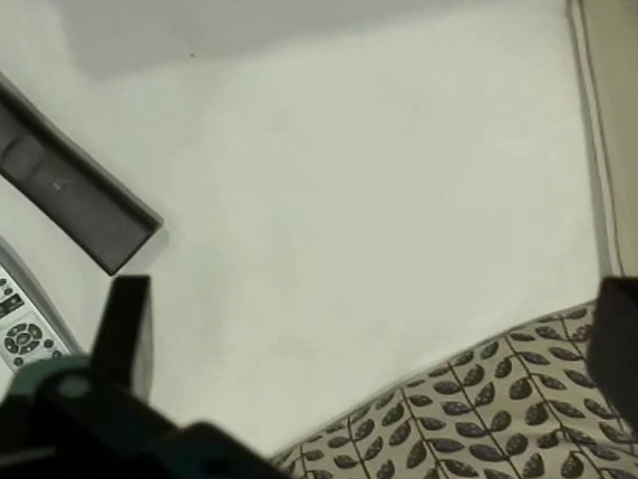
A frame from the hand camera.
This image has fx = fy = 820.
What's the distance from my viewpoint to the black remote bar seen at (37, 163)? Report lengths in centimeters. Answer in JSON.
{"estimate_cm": 56.2}
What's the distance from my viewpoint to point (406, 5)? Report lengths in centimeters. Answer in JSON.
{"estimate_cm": 58.2}
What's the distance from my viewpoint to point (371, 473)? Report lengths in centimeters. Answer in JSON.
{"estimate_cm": 57.9}
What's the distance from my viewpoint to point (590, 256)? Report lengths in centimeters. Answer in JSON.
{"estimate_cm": 64.3}
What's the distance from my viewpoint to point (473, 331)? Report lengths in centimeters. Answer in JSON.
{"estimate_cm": 63.7}
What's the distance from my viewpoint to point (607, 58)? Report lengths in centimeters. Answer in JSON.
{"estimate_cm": 59.2}
